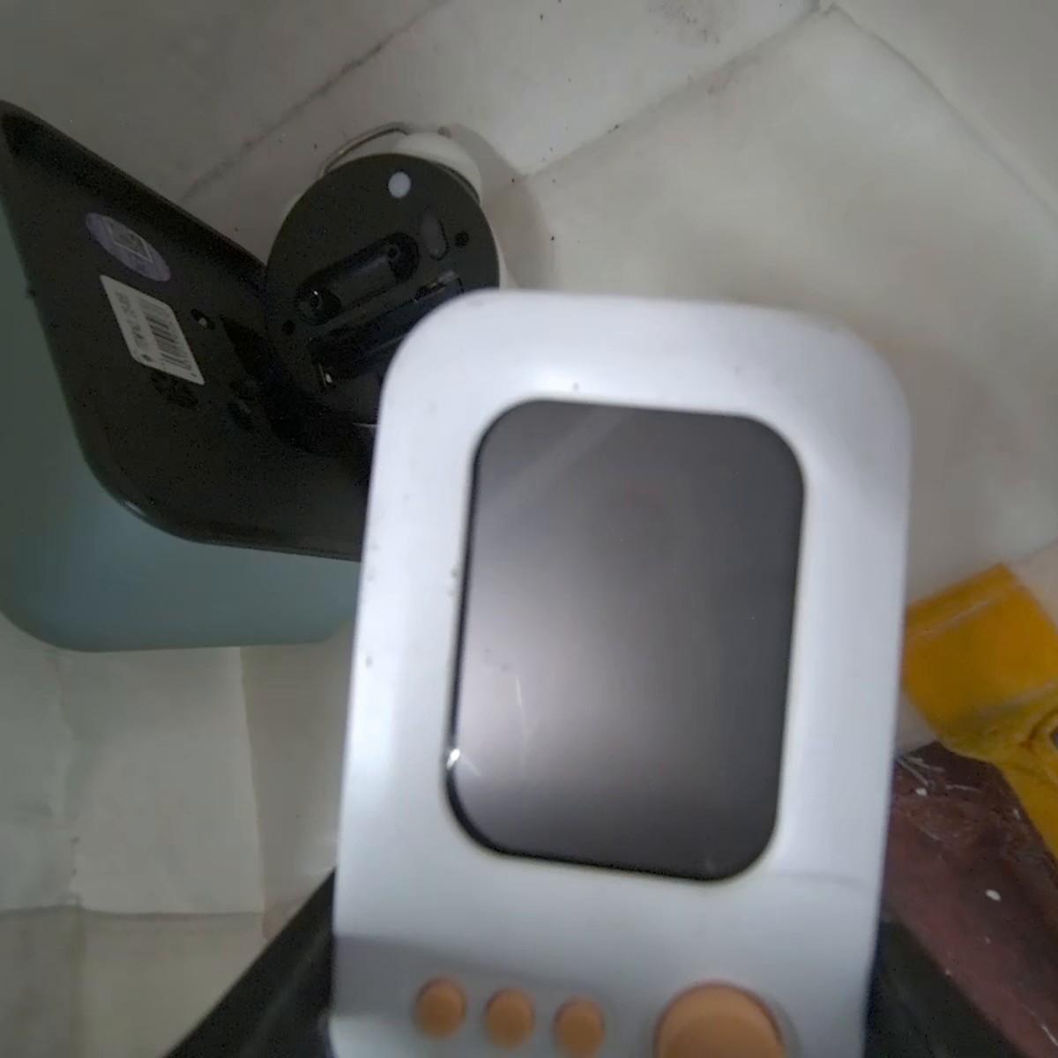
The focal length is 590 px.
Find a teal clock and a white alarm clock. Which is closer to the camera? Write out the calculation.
Teal clock: pixel (36, 514), depth ≈ 13.3 cm
White alarm clock: pixel (630, 639), depth ≈ 7.2 cm
Depths: 7.2 < 13.3
Closer to the camera: white alarm clock
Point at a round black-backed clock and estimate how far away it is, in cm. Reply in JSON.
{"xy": [383, 264], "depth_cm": 18.6}
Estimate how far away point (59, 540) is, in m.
0.13
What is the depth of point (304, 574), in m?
0.16
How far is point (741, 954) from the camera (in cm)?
6.9
